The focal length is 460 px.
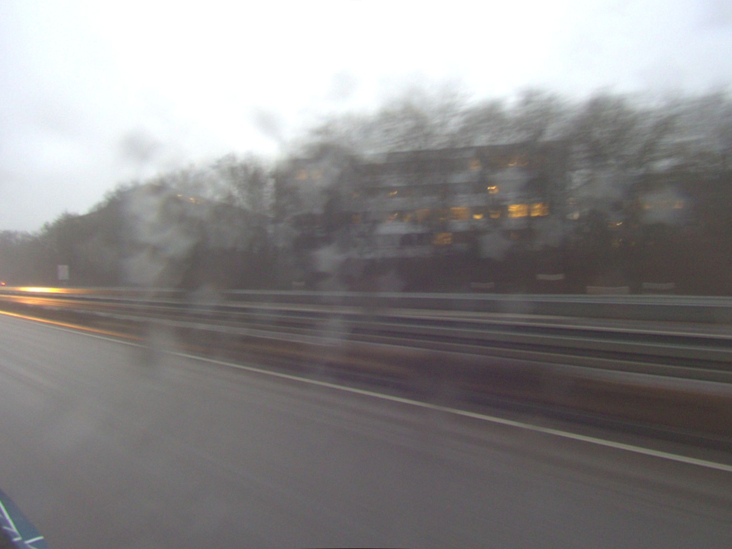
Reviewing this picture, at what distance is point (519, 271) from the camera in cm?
2855

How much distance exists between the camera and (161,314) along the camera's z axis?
470 inches

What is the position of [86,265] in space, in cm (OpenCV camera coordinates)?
(-4635, -151, 7485)

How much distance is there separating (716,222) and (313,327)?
28.9 meters

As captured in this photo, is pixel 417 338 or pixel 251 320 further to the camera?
pixel 251 320

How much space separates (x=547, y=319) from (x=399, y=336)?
7.07 feet

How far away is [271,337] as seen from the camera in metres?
10.5

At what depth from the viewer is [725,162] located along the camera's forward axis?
35578 mm

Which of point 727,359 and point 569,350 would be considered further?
point 569,350

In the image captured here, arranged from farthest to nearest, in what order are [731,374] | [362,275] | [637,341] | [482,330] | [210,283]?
[210,283], [362,275], [482,330], [637,341], [731,374]

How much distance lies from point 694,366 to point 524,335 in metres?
1.91

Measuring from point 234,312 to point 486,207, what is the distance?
1864 cm

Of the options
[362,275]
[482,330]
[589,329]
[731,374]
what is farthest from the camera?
[362,275]

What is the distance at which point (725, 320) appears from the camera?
178 inches

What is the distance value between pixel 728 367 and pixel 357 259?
1298 inches

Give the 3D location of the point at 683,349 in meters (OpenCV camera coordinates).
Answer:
(3.23, 0.74, 4.69)

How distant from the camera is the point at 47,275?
63551 millimetres

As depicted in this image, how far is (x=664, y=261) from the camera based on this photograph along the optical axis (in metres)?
24.6

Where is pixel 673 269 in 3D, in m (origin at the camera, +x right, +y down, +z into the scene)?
(16.42, -0.25, 24.66)

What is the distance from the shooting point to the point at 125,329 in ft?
41.5

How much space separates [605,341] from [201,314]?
833 cm

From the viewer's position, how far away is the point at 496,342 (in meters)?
5.93

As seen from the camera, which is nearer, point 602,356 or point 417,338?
point 602,356
